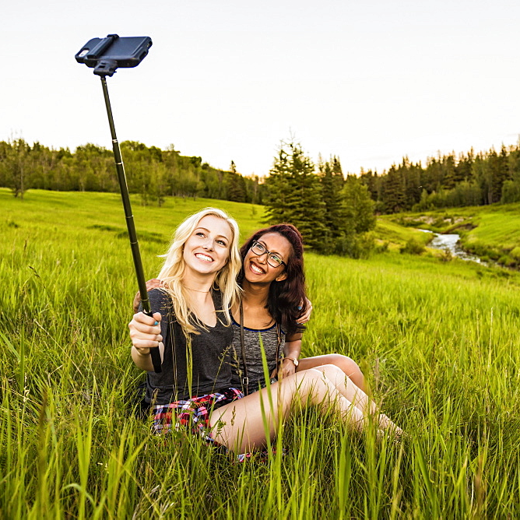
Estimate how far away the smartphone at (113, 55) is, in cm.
140.3
